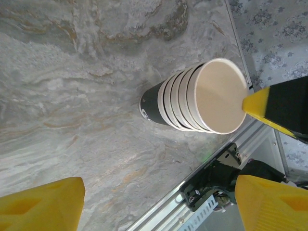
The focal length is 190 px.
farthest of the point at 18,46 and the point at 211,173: the point at 211,173
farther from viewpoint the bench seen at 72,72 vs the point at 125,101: the point at 125,101
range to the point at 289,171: 66.2 centimeters
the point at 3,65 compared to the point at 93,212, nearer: the point at 3,65
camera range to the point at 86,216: 31.5 centimeters
